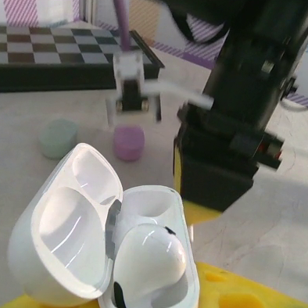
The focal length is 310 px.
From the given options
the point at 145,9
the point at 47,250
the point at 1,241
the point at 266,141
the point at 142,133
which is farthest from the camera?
the point at 145,9

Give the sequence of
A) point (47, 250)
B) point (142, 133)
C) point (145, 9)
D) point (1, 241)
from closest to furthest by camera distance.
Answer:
point (47, 250), point (1, 241), point (142, 133), point (145, 9)

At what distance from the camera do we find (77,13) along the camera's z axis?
0.838m

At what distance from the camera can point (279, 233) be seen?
0.352m

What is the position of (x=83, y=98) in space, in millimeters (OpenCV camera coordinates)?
(-117, -92, 508)

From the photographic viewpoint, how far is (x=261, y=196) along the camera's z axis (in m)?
0.394

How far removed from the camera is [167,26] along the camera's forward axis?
30.57 inches

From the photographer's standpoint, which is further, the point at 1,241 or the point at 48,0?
the point at 48,0

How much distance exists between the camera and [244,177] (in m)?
0.229

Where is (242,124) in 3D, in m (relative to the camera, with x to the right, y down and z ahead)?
(0.064, -0.022, 0.223)

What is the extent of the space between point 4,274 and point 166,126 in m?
0.308

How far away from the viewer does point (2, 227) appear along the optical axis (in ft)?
0.974

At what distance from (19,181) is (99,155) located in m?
0.283

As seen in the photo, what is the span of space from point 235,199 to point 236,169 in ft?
0.076

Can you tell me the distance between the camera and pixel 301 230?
361 mm

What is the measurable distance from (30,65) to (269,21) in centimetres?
38.5

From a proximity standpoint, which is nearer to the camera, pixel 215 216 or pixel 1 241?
pixel 215 216

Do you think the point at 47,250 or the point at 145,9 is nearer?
the point at 47,250

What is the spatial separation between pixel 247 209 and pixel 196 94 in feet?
0.671

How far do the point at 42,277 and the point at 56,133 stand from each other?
0.353 metres

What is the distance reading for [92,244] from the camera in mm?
65

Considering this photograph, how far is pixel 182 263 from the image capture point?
60 millimetres

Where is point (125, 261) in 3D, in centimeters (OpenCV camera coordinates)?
(-0.6, 2.1, 6.0)
